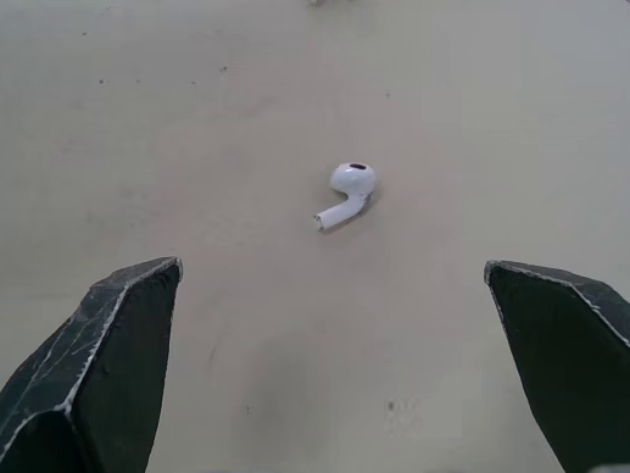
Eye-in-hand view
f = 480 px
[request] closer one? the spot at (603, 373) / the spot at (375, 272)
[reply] the spot at (603, 373)
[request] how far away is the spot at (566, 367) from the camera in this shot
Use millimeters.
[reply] around 78 mm
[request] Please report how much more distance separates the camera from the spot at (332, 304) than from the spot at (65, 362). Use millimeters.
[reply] around 93 mm
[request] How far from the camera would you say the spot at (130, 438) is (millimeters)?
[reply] around 72 mm
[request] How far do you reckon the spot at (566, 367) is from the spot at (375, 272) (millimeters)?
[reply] around 88 mm
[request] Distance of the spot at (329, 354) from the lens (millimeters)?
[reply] around 145 mm
